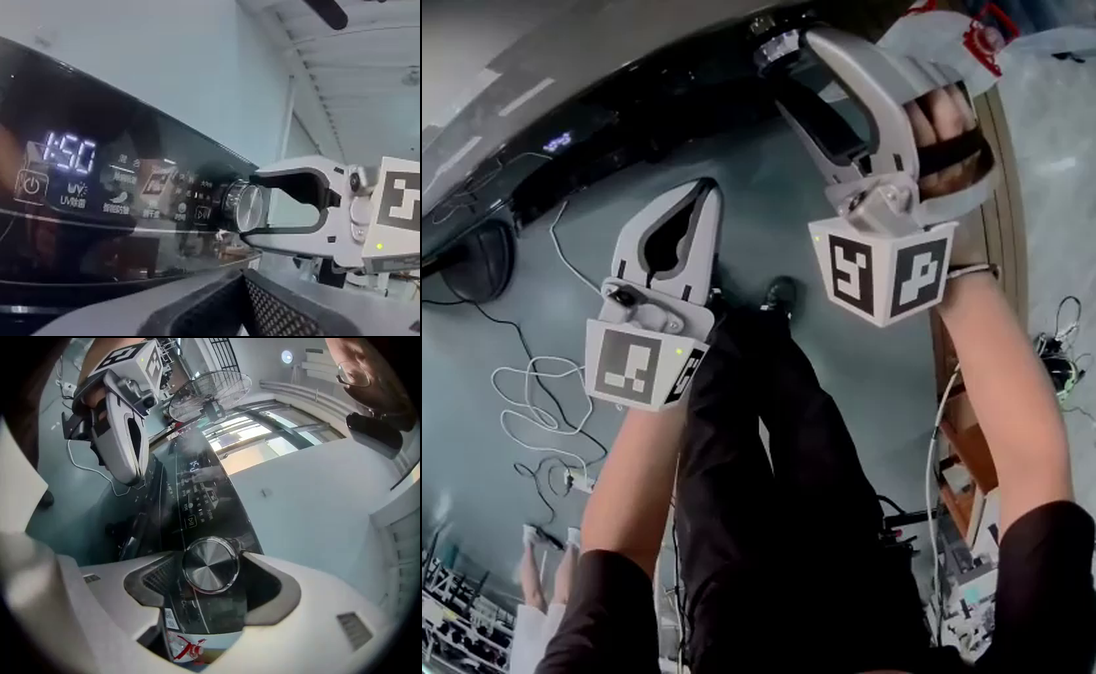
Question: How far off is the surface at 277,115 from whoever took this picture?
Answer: About 1.90 meters.

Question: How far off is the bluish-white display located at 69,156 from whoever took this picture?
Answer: About 0.11 meters.

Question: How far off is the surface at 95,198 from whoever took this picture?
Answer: About 0.12 meters.

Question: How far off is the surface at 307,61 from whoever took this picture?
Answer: About 2.03 meters.

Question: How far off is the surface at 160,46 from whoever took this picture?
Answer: About 0.96 meters.

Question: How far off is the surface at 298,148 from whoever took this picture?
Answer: About 2.87 meters.

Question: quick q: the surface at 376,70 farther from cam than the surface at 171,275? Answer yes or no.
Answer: Yes.

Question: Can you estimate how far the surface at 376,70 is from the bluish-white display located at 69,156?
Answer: About 2.83 meters.

